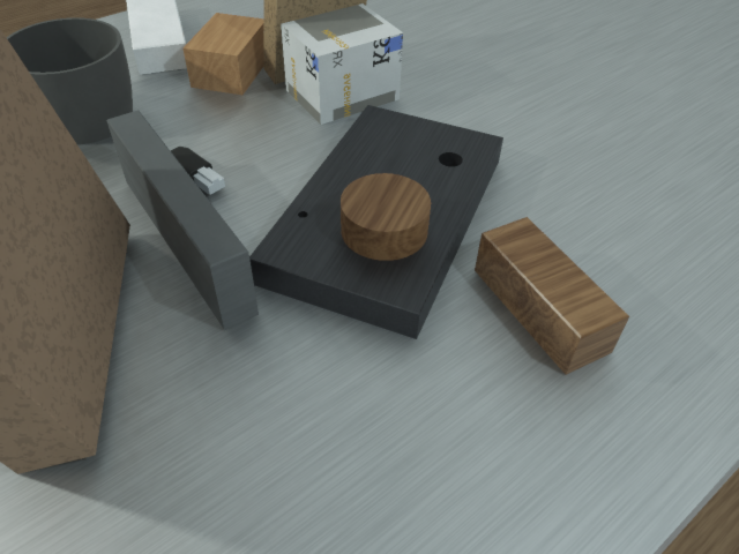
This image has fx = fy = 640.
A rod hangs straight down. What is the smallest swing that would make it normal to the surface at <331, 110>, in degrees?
90 deg.
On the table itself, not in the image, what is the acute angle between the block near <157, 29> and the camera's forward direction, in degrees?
19 deg.
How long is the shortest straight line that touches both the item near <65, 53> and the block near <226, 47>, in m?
0.040 metres.
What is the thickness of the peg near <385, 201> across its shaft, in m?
0.046 metres.
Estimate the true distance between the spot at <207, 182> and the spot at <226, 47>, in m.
0.126 metres.
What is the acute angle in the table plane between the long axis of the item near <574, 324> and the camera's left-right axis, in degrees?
62 deg.
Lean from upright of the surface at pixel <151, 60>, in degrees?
0 deg.
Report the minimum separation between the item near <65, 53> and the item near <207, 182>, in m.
0.052 metres.
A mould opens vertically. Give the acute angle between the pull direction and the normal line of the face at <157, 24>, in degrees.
0 deg.
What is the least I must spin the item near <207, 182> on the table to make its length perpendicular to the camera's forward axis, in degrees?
44 deg.
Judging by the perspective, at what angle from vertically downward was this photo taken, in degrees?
44 deg.
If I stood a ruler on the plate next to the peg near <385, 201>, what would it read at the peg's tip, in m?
0.020 metres.
